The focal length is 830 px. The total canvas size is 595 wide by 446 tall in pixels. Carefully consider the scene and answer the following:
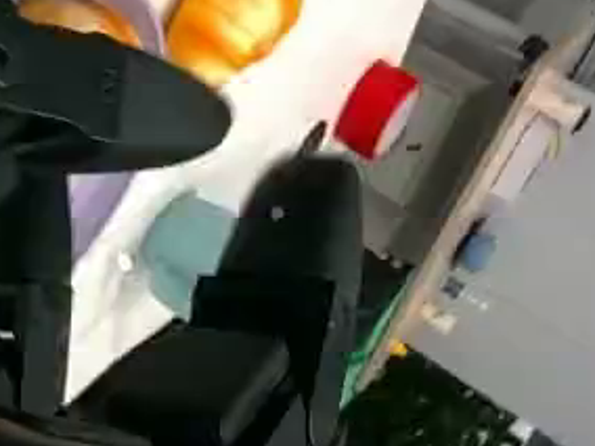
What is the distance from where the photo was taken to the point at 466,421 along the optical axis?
380.0 centimetres

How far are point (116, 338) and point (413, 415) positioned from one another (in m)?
3.295

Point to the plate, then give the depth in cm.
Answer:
(95,214), 43.9 cm

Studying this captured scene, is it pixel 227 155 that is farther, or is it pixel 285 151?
pixel 285 151

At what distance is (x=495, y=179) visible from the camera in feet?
7.586

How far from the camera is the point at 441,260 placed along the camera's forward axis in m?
2.379

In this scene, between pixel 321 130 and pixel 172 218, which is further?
pixel 321 130

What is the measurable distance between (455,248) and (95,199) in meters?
2.101

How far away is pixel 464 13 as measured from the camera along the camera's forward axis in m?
2.292

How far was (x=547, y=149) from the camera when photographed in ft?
7.518

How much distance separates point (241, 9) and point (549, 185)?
6.922 feet

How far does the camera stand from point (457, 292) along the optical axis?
105.00 inches

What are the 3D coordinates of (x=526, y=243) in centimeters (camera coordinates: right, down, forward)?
(67.8, 6.8, 252.3)

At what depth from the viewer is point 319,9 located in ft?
2.110

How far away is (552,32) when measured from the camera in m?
2.378

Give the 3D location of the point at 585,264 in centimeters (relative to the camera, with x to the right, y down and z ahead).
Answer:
(84.3, 12.9, 250.0)

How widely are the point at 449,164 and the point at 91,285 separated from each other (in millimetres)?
1847
